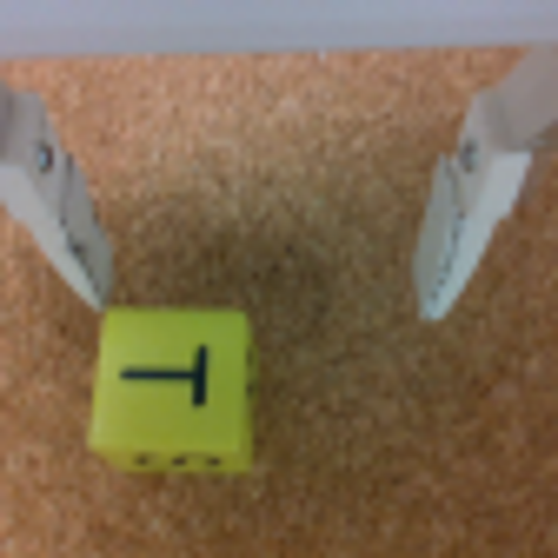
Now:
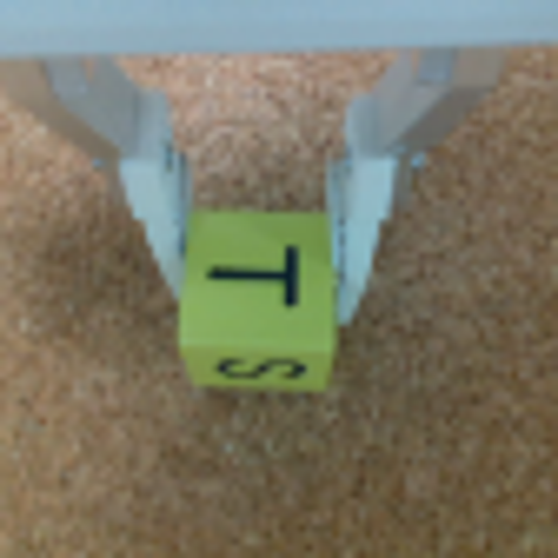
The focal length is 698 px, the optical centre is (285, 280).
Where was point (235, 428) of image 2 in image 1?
[162, 505]
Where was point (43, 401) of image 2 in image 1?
out of view
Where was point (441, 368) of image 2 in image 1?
[366, 448]
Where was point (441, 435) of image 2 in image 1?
[362, 514]
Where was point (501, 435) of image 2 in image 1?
[419, 516]
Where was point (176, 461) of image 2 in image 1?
[102, 538]
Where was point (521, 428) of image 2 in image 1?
[440, 509]
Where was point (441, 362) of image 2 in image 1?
[366, 441]
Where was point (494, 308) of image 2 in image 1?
[420, 388]
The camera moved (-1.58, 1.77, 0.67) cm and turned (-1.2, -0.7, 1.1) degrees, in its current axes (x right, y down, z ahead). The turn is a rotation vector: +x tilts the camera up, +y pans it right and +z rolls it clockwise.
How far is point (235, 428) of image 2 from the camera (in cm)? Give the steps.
Match in image 1: (162, 505)
Lens distortion: small
Corrected for the turn = (162, 505) rotated by (1.2, 0.7, -1.1) degrees = (176, 491)
Disparity in y = 491 − 428 = 63 px
Pixels from centre = 491 − 280 = 211 px
Depth = (focal length × move down − pixels from centre × move ahead) ÷ disparity = (698 × 1.77 − 211 × 0.67) ÷ 63 = (1235.46 − 141.37) ÷ 63 = 1094.09 ÷ 63 = 17.4 cm
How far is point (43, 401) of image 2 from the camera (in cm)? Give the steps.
Match in image 1: out of view, so can't triangulate
Depth by eye ≈ 18.1 cm
